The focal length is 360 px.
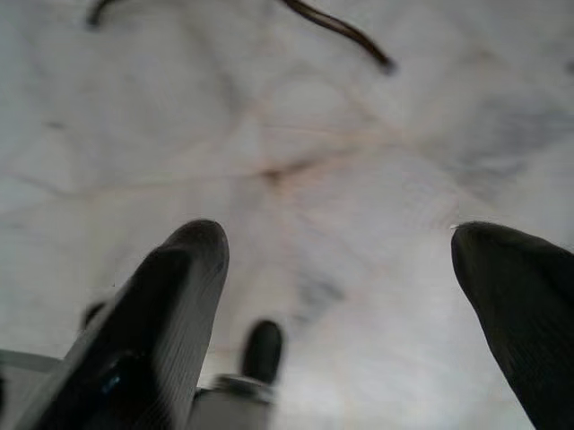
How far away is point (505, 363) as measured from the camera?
0.078 metres

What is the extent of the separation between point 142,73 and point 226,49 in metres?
0.199

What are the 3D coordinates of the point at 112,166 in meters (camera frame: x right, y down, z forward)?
(-0.379, -0.102, 0.786)

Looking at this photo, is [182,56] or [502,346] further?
[182,56]

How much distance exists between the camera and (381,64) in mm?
756

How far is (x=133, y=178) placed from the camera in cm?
77.7

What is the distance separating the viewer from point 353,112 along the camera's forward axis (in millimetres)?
769

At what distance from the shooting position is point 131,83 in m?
0.815

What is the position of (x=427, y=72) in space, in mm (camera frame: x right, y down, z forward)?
(312, -313, 797)

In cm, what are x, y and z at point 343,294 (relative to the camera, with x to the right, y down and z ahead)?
(10.5, 14.9, 66.1)

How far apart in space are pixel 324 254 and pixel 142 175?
0.425 m

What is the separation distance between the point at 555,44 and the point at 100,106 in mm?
1031

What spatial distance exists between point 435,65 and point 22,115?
0.937m

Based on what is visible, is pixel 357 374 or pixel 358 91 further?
pixel 358 91

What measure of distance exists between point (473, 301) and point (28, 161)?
37.59 inches

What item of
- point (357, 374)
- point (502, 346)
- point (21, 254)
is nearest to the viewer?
point (502, 346)

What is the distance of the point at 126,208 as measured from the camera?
2.518 ft

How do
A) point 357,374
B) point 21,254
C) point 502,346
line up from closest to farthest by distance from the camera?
point 502,346
point 357,374
point 21,254

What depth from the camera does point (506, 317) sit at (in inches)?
3.01

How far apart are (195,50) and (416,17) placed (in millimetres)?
508

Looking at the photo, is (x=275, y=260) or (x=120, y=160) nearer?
(x=275, y=260)

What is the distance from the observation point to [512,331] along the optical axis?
0.074 m

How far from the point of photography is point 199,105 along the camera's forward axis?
0.794 meters
